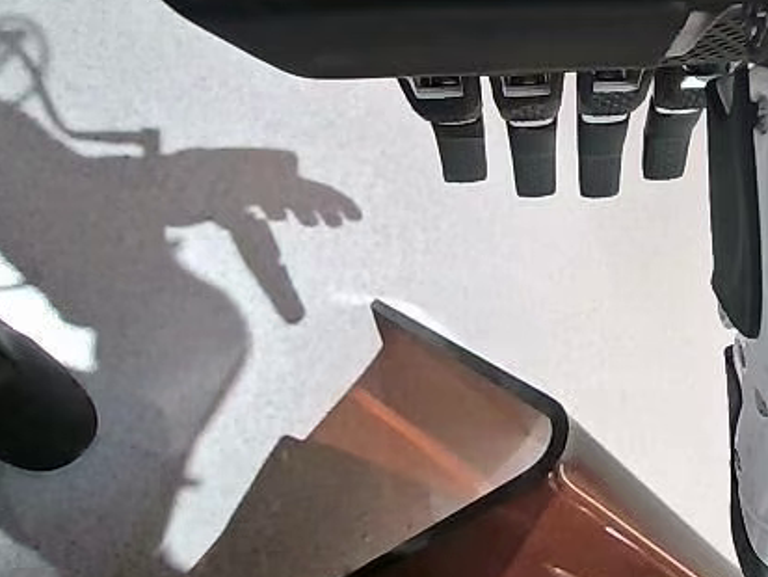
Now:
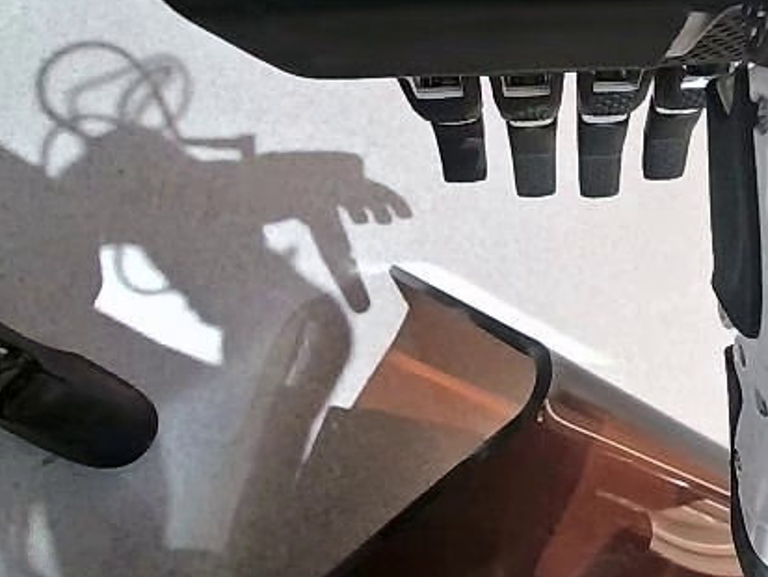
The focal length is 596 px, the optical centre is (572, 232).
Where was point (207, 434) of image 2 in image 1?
[148, 447]
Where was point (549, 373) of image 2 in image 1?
[565, 430]
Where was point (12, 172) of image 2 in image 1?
[14, 136]
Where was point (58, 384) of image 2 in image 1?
[7, 367]
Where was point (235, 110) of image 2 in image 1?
[255, 119]
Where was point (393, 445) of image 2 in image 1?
[338, 488]
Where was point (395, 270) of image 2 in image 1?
[377, 304]
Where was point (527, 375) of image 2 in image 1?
[539, 430]
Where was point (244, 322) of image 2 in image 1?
[215, 333]
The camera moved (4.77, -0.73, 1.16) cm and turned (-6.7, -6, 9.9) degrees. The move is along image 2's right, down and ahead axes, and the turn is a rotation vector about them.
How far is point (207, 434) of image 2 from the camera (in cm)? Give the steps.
Match in image 1: (148, 447)
Lens distortion: small
Without the rotation = (148, 447) rotated by (6.7, 6, -9.9) degrees = (282, 418)
Parallax in x = 282 - 207 = 75 px
Pixels from centre = 282 - 572 = -290 px
Depth = (focal length * move right - pixels from centre * move ahead) / parallax = (596 * 4.77 - (-290) * 1.16) / 75 = (2842.92 - (-336.4)) / 75 = 3179.32 / 75 = 42.4 cm
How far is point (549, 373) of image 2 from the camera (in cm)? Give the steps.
Match in image 1: (565, 430)
Lens distortion: small
Without the rotation = (565, 430) rotated by (6.7, 6, -9.9) degrees = (654, 350)
Parallax in x = 654 - 549 = 105 px
Pixels from centre = 654 - 572 = 82 px
Depth = (focal length * move right - pixels from centre * move ahead) / parallax = (596 * 4.77 - 82 * 1.16) / 105 = (2842.92 - 95.12) / 105 = 2747.8 / 105 = 26.2 cm
